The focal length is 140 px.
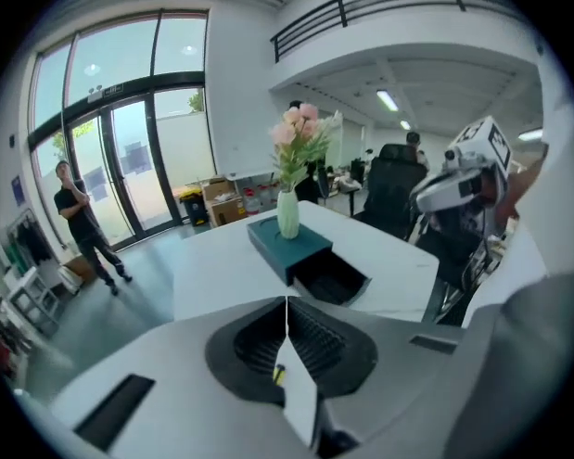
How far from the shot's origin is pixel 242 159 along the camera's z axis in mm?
2427

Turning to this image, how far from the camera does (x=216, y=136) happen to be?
6.606 feet

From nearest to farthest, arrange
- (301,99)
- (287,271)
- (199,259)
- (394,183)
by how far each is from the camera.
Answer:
(287,271) < (199,259) < (394,183) < (301,99)

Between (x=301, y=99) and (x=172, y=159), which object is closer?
(x=172, y=159)

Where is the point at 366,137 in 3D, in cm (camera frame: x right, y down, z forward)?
(308.9, -356.4, 442.2)

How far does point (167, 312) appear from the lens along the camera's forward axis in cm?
95.9

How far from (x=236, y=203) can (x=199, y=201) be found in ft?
2.702

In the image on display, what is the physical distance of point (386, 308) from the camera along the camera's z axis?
24.1 cm

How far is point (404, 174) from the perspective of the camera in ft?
3.156

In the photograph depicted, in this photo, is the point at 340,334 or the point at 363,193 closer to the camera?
the point at 340,334

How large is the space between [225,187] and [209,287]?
216.8 cm

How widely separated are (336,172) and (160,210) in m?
5.093

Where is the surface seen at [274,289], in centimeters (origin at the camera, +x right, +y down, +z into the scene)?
(-3.1, 14.3, 31.5)

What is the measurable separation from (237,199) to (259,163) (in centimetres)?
114.4

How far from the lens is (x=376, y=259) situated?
372mm

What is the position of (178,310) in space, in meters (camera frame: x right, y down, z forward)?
(-0.258, 0.193, 0.257)

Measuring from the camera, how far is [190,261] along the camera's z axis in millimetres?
408

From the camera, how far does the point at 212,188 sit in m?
2.041

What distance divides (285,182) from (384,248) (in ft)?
1.255

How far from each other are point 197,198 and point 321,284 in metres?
2.530

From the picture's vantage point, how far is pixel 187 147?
199.3 centimetres

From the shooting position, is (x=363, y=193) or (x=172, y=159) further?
(x=363, y=193)

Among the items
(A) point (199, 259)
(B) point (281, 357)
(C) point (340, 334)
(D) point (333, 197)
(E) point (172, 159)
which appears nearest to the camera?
(C) point (340, 334)
